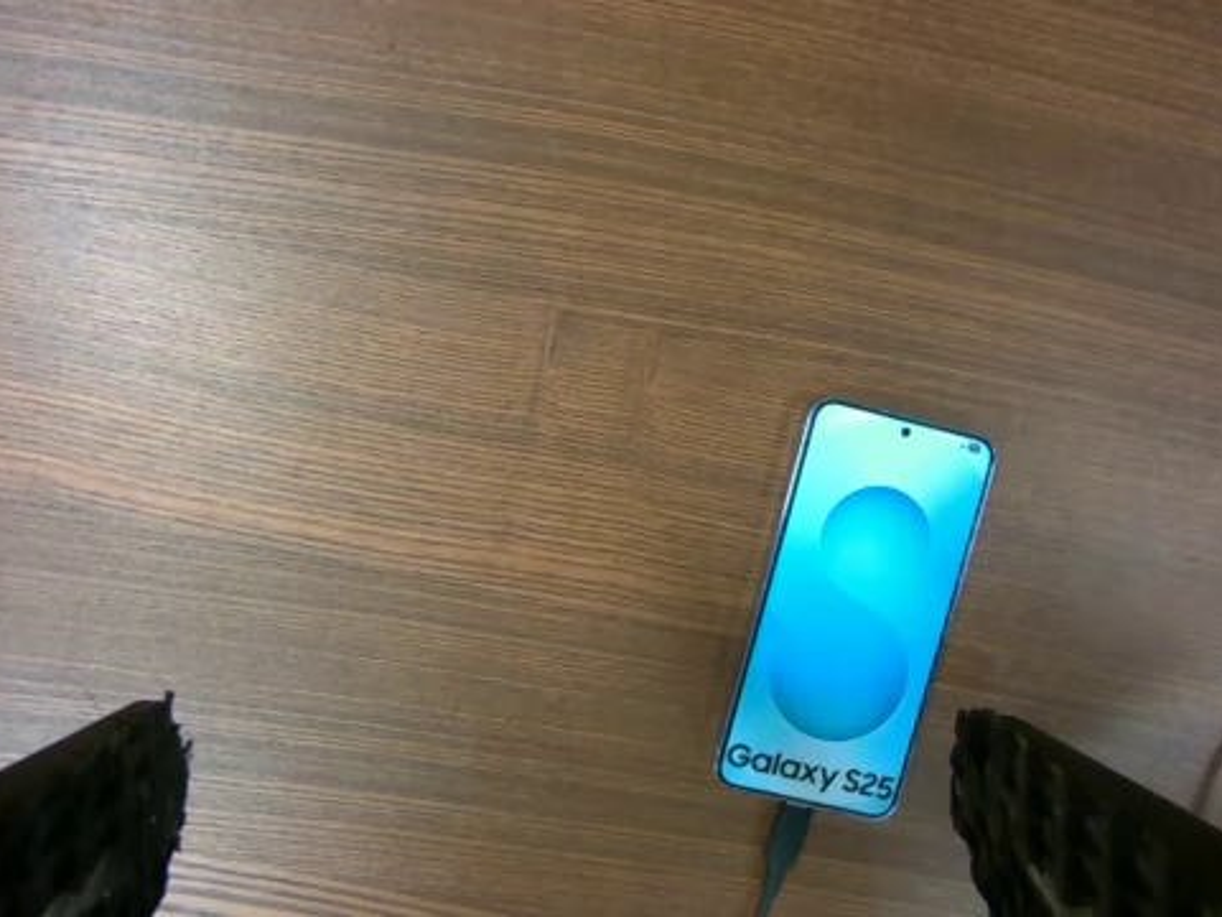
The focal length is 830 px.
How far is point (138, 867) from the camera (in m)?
0.087
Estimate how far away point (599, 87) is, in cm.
29.0
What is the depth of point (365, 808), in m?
0.303
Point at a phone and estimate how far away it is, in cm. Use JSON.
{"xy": [892, 475], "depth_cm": 29.7}
